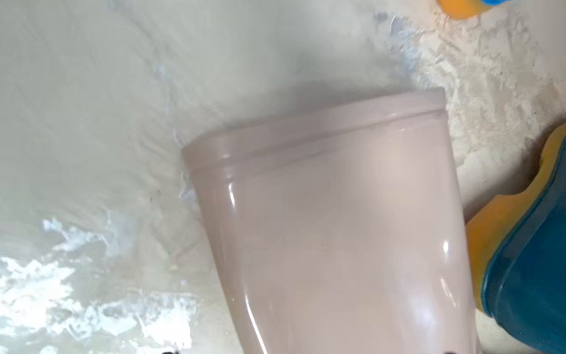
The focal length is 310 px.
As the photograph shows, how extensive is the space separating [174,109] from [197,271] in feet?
0.245

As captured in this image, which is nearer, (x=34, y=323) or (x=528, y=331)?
(x=34, y=323)

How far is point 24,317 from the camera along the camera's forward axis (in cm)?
13.5

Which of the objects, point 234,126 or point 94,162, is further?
point 234,126

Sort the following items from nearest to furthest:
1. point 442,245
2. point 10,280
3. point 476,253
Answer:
point 10,280 < point 442,245 < point 476,253

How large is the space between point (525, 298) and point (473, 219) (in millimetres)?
61

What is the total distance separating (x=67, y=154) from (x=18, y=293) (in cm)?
5.6

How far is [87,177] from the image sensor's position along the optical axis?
0.475 ft

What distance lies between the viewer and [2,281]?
0.133m

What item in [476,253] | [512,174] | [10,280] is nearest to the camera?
[10,280]

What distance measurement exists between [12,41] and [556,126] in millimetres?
378

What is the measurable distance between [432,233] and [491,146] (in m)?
0.122

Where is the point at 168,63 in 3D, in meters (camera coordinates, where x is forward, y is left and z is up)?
(0.158, 0.054, 0.050)

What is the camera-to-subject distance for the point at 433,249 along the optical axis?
0.163 m

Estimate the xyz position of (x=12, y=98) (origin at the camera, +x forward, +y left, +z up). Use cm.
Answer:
(13.8, 10.7, 2.9)

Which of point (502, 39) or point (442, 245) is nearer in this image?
point (442, 245)

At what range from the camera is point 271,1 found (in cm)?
17.7

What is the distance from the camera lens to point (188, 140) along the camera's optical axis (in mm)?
159

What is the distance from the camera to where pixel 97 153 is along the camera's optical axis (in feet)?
0.481

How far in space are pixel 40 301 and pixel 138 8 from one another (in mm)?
127

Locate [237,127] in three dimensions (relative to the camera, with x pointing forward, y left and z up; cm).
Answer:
(16.7, 2.3, 2.4)

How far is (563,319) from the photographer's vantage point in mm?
151

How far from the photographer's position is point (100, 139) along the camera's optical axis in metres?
0.147
